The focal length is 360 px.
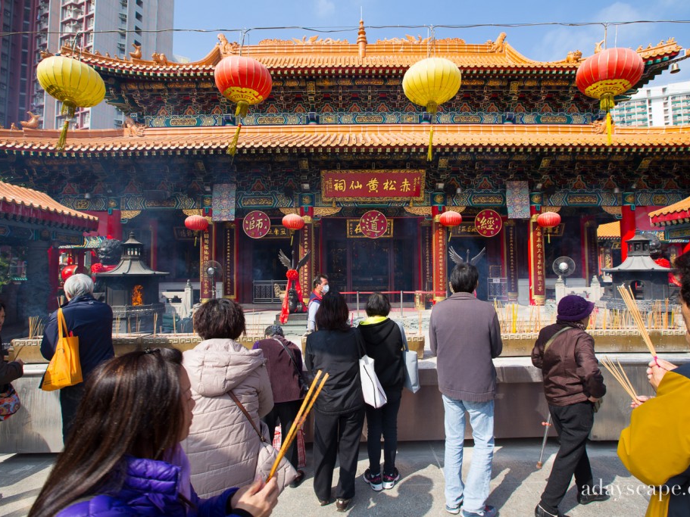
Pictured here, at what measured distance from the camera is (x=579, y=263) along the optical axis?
12.2 meters

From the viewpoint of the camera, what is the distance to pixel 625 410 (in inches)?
129

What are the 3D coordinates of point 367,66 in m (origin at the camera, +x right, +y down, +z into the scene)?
(0.63, -5.22, 9.73)

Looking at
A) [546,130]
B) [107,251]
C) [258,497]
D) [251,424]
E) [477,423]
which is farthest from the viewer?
[546,130]

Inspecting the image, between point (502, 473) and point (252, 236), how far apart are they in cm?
798

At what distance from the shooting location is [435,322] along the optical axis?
252cm

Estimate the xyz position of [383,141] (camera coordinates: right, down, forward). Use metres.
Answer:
(0.93, -2.78, 8.48)

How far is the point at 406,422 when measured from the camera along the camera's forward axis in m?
3.36

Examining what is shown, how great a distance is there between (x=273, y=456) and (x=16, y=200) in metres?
6.63

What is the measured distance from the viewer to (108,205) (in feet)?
31.7

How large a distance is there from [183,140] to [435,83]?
663cm

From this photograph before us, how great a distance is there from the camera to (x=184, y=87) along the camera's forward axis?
10.5 meters

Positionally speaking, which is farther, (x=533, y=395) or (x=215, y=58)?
(x=215, y=58)

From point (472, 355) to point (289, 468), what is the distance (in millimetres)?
1379

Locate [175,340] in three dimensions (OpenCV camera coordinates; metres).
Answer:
(-2.04, 0.99, 4.38)

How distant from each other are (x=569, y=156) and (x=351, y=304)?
7099 millimetres

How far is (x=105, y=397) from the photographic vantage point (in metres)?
0.87

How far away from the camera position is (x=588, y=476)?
2479 millimetres

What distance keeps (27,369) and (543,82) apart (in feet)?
40.9

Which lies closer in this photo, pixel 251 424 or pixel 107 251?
pixel 251 424

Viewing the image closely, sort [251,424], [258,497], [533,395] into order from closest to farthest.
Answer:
[258,497] → [251,424] → [533,395]

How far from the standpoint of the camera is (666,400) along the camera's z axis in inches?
41.6

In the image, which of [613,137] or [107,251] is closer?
[107,251]
